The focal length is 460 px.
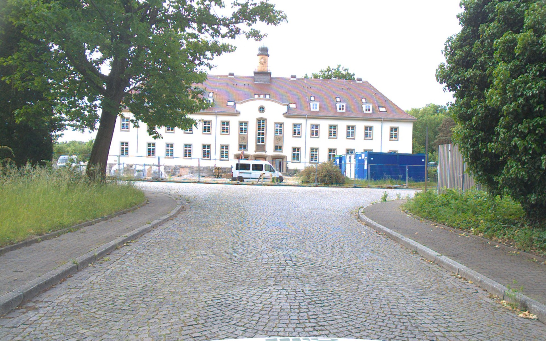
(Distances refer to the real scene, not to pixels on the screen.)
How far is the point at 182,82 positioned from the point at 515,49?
12575 millimetres

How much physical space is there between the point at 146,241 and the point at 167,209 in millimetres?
5874

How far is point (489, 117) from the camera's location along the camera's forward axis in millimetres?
10128

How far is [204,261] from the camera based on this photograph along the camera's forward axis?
7403mm

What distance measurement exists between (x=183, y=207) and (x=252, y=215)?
4.39m

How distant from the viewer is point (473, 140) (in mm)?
10600

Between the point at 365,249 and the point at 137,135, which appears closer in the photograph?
the point at 365,249

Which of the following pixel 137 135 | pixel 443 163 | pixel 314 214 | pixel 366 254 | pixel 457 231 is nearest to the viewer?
pixel 366 254

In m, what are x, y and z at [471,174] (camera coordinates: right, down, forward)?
(5.07, 0.17, 11.98)

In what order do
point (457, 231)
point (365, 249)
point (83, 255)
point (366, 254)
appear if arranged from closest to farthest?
point (83, 255)
point (366, 254)
point (365, 249)
point (457, 231)

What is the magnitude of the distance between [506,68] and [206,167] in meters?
67.7

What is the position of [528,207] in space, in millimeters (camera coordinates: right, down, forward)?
(6230, 936, 11407)

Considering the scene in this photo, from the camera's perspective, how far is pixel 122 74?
2029cm

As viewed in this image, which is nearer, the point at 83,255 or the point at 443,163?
the point at 83,255

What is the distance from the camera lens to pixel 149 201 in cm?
1824

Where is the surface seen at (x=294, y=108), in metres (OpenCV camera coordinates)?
(2.84, -9.47, 76.44)

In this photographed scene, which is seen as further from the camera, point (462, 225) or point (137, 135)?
point (137, 135)

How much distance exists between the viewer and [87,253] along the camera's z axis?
765 centimetres

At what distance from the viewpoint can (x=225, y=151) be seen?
247 ft

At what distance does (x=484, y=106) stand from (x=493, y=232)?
268 centimetres

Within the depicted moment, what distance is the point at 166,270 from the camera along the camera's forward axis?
22.8 ft

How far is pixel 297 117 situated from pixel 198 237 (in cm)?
6614

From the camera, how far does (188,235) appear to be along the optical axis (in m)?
10.3
